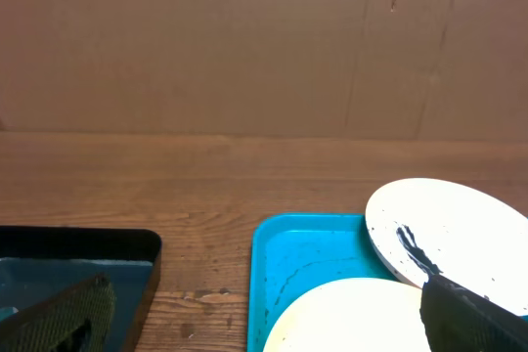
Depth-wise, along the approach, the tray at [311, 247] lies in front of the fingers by 8.1 in.
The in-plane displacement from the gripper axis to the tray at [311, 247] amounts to 1.9 in to the right and 5.9 in down.
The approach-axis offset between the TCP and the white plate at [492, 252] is 7.7 in.
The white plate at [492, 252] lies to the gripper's right.
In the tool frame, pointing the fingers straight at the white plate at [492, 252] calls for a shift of 9.4 in to the right and 5.8 in down.
